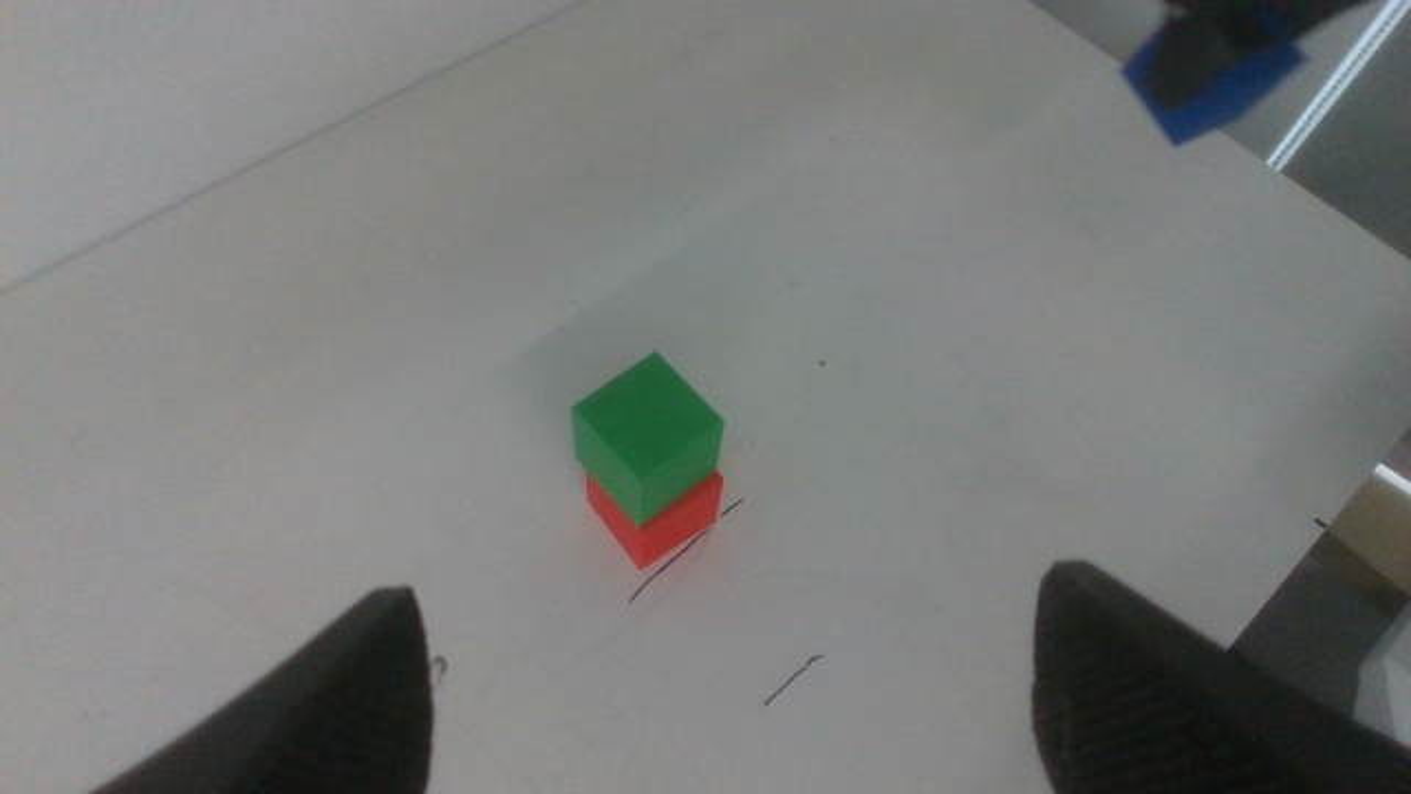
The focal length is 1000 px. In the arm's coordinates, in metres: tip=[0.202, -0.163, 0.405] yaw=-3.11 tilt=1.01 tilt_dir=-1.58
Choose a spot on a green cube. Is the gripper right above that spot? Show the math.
Green cube: at (649, 431)
Going straight down, the gripper lands: below the image
Error right in the image ≈ -0.016 m
Error up in the image ≈ 0.195 m
Image right, in the arm's axes = (cos(yaw), sin(yaw)) = (cos(-3.11), sin(-3.11)) = (-1.000, -0.032)
Image up, in the arm's axes = (-sin(yaw), cos(yaw)) = (0.032, -1.000)
Move = error right × image right + error up × image up = -0.016 × (-1.000, -0.032) + 0.195 × (0.032, -1.000) = (0.022, -0.194) m
Target = tip + move = (0.202, -0.163) + (0.022, -0.194) = (0.224, -0.357) m
Distance to move = √(0.022² + (-0.194)²) = 0.195 m
Lined up (within 0.02 m)? 0.195 ≥ 0.02, so no
